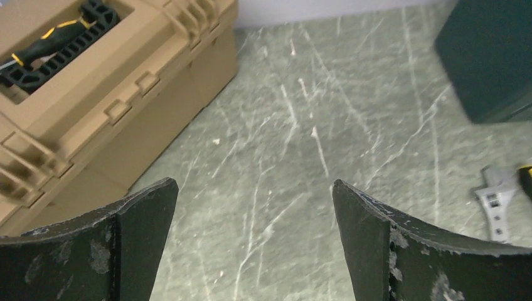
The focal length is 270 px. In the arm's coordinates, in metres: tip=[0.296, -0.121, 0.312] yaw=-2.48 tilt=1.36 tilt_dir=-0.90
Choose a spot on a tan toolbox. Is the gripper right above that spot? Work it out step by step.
Tan toolbox: pixel (87, 131)
Spot straight below the gripper: (261, 251)
Error right in the picture: about -0.192 m
Error up in the picture: about 0.100 m
Picture right, in the arm's axes = (cos(yaw), sin(yaw)) = (cos(-2.48), sin(-2.48)) = (-0.789, -0.614)
Picture up, in the arm's axes = (-sin(yaw), cos(yaw)) = (0.614, -0.789)
Move = error right * picture right + error up * picture up = -0.192 * (-0.789, -0.614) + 0.100 * (0.614, -0.789) = (0.213, 0.039) m
Target = tip + move = (0.296, -0.121) + (0.213, 0.039) = (0.509, -0.082) m
Distance to move = sqrt(0.213^2 + 0.039^2) = 0.217 m
Lined up (within 0.02 m)? 0.217 >= 0.02, so no
